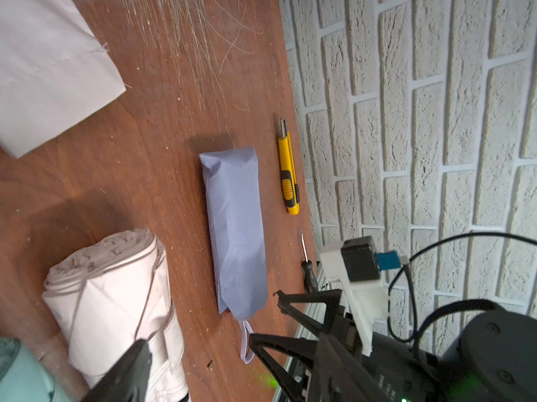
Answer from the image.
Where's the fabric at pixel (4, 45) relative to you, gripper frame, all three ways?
left by 102 mm, then up by 100 mm, then forward by 63 mm

